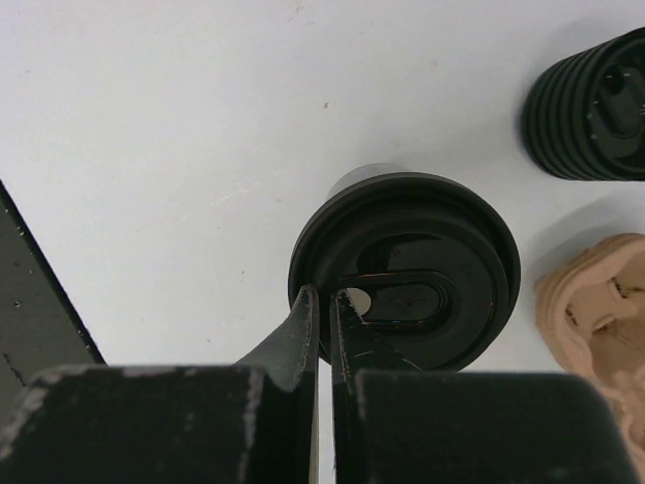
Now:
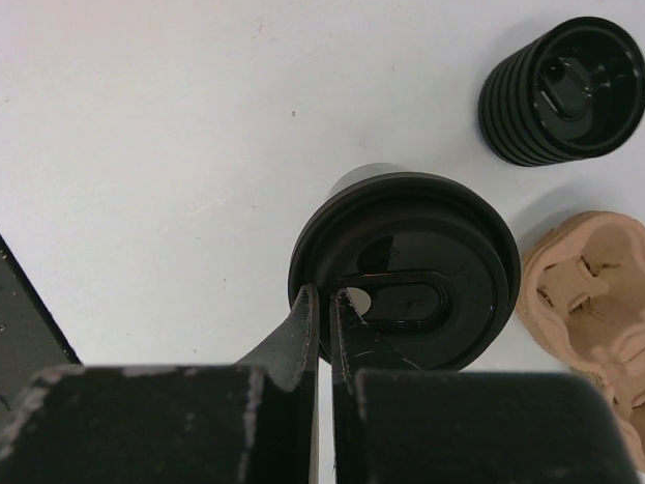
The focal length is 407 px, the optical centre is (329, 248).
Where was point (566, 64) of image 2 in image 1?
[626, 75]
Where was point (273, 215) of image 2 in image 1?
[297, 210]
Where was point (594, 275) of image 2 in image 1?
[624, 296]
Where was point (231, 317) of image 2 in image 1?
[247, 310]
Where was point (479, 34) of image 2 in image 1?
[532, 32]
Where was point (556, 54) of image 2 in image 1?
[619, 62]
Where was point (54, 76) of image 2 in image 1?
[77, 48]
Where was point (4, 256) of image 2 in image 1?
[22, 233]
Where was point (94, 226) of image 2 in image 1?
[113, 209]
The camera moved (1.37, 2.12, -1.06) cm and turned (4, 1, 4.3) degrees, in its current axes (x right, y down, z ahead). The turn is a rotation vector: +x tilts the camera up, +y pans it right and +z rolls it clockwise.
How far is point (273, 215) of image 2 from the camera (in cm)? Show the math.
Same point in image 1: (297, 210)
Lens distortion: small
With the camera's turn undone = (297, 210) rotated by (-4, -1, -4.3) degrees = (288, 241)
Parallax in y = 241 - 215 = 26 px
Pixels from centre = 241 - 248 = -7 px
Depth = (focal length * move down - pixels from centre * move ahead) / parallax = (407 * 2.12 - (-7) * (-1.06)) / 26 = (862.84 - 7.42) / 26 = 855.42 / 26 = 32.9 cm
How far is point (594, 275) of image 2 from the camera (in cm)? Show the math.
Same point in image 1: (624, 296)
Lens distortion: small
With the camera's turn undone = (624, 296) rotated by (-4, -1, -4.3) degrees = (620, 302)
Parallax in y = 302 - 275 = 27 px
Pixels from centre = 302 - 248 = 54 px
Depth = (focal length * move down - pixels from centre * move ahead) / parallax = (407 * 2.12 - 54 * (-1.06)) / 27 = (862.84 - (-57.24)) / 27 = 920.08 / 27 = 34.1 cm
